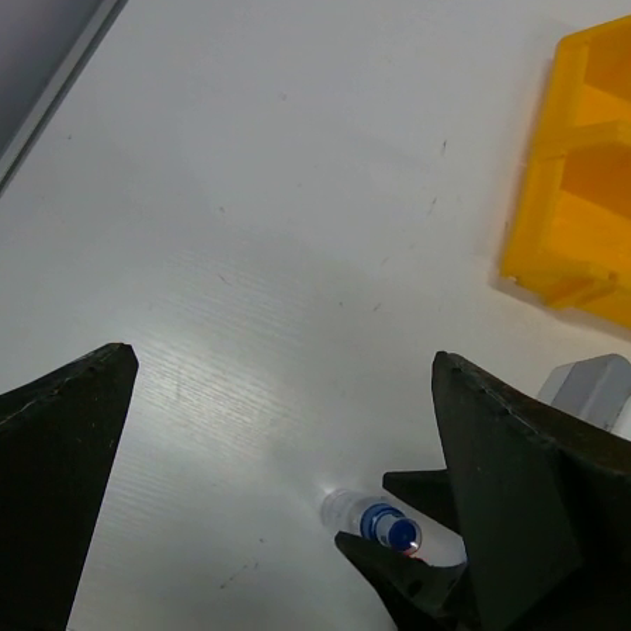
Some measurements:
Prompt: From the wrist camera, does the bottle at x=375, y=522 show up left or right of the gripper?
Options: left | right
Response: right

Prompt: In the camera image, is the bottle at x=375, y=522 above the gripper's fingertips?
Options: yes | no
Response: no

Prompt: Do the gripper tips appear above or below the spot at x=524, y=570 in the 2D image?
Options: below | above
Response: above

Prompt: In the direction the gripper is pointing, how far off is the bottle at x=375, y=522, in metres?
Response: 0.006 metres

